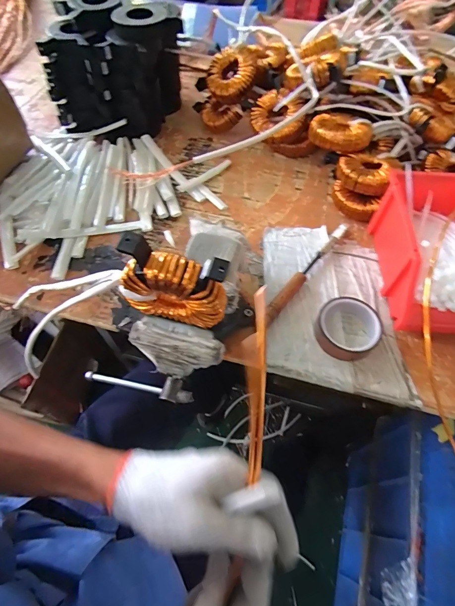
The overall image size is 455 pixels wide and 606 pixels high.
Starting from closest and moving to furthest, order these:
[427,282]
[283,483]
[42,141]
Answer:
[427,282] → [42,141] → [283,483]

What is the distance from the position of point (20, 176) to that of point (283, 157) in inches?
21.36

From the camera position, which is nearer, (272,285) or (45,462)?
(45,462)

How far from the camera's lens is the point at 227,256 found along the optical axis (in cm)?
45.0

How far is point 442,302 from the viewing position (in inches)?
18.35

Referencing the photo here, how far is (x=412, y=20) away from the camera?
819 millimetres

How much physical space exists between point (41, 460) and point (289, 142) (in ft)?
2.308

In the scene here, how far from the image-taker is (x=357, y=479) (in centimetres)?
105.0

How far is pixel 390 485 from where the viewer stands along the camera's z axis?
0.801 metres

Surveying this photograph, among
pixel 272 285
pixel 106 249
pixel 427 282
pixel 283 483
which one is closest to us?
pixel 427 282

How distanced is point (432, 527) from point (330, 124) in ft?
2.461

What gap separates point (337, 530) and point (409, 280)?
0.940m

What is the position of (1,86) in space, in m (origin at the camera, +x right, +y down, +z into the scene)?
(-0.418, -0.401, 0.623)

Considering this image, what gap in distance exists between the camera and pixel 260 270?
582mm

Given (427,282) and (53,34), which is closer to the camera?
(427,282)

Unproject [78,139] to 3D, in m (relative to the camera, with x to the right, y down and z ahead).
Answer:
(-0.320, -0.352, 0.724)

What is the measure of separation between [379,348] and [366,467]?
0.673 m

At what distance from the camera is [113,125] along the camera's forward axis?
0.728m

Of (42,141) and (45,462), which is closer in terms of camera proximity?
(45,462)

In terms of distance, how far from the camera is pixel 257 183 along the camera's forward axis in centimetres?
70.1

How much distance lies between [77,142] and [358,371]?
71.3 cm

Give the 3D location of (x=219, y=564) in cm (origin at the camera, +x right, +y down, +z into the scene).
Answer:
(-0.8, 25.6, 32.9)

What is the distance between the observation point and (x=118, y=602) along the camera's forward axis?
1.415 feet
